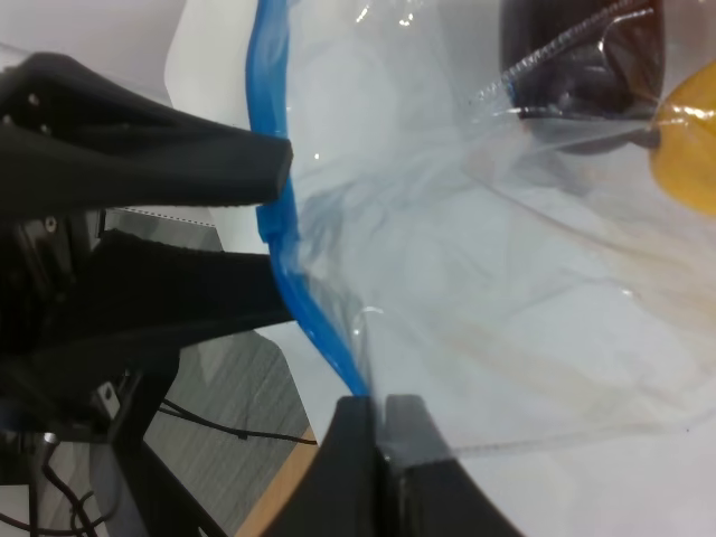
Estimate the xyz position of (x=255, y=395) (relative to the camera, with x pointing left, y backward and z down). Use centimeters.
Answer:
(28.6, -185.6, 34.3)

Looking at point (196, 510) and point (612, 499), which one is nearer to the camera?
point (612, 499)

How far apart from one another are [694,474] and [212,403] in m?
1.943

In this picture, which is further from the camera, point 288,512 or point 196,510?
point 196,510

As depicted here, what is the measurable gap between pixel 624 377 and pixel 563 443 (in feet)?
0.121

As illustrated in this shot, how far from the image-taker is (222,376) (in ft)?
6.644

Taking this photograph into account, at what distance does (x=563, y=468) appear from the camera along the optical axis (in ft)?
0.859

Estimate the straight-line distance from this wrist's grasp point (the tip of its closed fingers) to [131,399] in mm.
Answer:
400

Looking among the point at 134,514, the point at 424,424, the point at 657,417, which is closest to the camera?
the point at 424,424

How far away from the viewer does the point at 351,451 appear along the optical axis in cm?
9.5

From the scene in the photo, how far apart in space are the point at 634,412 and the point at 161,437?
7.494 ft

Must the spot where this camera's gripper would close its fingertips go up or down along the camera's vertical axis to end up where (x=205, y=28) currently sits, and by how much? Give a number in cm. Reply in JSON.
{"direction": "up", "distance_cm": 24.2}

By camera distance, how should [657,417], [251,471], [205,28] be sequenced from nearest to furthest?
1. [657,417]
2. [205,28]
3. [251,471]

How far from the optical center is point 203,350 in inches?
84.68

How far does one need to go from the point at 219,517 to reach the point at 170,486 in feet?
5.111

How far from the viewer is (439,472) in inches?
3.54

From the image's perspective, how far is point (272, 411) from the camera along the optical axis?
1.779 meters

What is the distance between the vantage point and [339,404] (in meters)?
0.112

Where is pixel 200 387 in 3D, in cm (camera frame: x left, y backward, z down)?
(49.9, -213.3, 37.0)

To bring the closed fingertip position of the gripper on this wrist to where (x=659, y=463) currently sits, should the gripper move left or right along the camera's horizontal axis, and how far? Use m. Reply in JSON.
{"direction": "right", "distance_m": 0.099}

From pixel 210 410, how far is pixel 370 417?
6.707ft

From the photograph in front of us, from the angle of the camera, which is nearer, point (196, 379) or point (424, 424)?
point (424, 424)

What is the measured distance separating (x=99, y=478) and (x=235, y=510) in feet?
4.781

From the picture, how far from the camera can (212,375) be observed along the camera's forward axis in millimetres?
2080

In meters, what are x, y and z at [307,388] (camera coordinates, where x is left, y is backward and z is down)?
(0.031, -0.393, 0.069)

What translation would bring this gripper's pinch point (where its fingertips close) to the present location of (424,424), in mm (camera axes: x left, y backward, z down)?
(-7, 17, -6)

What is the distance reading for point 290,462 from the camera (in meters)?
1.699
